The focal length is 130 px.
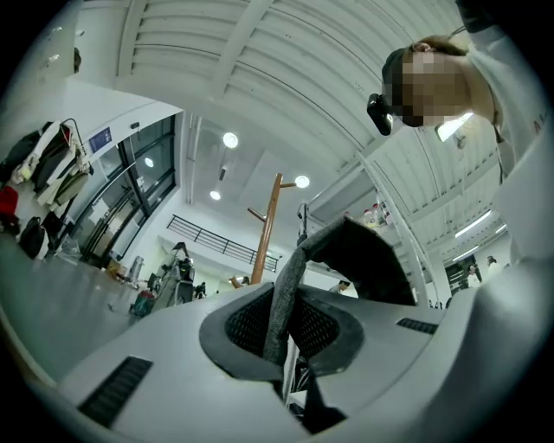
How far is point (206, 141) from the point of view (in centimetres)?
363.4

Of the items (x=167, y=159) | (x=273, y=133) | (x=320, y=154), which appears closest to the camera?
(x=273, y=133)

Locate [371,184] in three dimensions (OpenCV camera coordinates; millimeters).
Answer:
(636, -243, 742)

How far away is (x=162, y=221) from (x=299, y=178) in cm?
547.9

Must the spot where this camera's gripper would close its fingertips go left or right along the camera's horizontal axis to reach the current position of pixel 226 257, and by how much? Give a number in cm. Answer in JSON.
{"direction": "left", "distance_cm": 216.4}

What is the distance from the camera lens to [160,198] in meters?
4.035

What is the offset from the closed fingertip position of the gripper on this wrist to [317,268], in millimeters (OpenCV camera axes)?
(263, 261, 704)

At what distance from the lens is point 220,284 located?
19.142 feet

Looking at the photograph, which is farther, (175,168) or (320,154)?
(175,168)

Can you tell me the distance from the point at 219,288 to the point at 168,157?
598.6 centimetres

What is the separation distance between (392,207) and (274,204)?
471mm

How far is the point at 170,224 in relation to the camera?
4698 millimetres

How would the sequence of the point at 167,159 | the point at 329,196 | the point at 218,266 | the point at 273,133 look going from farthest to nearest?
the point at 218,266, the point at 167,159, the point at 273,133, the point at 329,196

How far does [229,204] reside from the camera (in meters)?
5.851

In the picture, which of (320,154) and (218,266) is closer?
(320,154)

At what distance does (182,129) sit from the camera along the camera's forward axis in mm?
2792

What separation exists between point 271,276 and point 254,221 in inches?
111.32

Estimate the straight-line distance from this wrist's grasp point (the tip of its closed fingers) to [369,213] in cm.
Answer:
66.4

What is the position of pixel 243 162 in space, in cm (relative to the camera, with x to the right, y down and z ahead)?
(-111.4, -202.6, 419.5)

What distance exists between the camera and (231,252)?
558.8 cm

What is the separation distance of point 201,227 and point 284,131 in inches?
212.48

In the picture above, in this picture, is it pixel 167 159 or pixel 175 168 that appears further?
pixel 175 168

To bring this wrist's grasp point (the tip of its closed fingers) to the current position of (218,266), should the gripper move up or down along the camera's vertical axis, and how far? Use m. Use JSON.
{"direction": "down", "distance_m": 1.907}

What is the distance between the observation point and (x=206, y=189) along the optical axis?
5.287m

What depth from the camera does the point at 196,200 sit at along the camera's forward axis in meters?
5.859

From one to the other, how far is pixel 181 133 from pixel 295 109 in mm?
3647

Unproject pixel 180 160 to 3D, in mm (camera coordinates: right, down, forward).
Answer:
(-3247, -2066, 3630)
